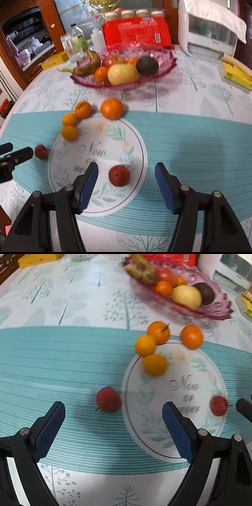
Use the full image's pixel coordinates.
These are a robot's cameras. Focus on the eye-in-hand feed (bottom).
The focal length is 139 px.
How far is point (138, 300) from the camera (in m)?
0.276
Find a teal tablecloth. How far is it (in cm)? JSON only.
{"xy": [23, 371], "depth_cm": 19.5}
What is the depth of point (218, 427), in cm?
16.7
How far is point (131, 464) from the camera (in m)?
0.148
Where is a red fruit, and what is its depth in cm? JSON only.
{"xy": [108, 399], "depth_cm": 15.8}
